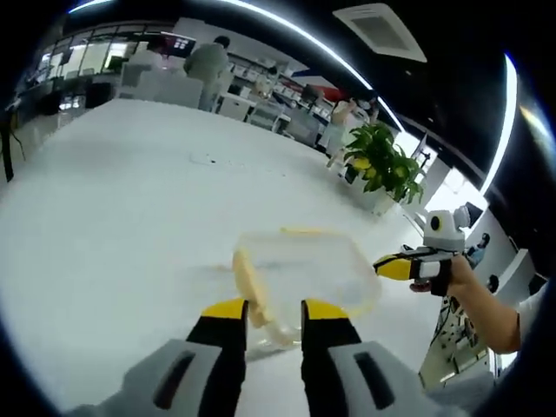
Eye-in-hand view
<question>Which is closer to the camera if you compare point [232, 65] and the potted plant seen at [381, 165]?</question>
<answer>potted plant seen at [381, 165]</answer>
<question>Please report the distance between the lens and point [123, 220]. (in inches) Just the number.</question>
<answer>6.9</answer>
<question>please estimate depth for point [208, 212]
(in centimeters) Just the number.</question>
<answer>26.7</answer>
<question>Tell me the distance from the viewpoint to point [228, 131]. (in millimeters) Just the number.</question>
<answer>644</answer>
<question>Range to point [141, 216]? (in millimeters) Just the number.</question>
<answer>196</answer>
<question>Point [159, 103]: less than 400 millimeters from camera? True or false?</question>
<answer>False.</answer>
